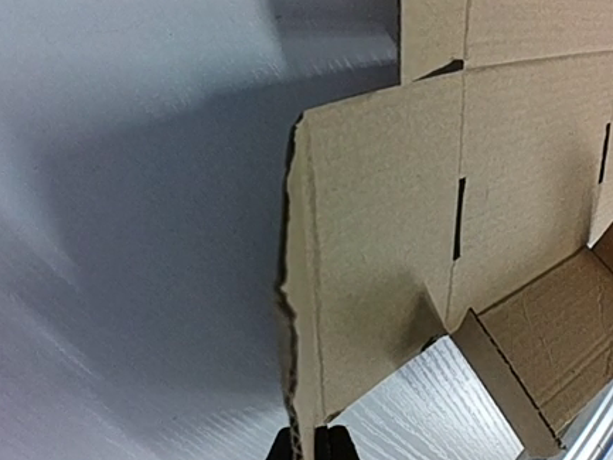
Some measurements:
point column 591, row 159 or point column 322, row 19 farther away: Point column 591, row 159.
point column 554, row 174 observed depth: 17.6 cm.
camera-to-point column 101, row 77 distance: 10.5 cm.
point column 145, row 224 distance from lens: 11.7 cm.
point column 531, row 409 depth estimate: 15.1 cm.
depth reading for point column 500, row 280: 17.8 cm.
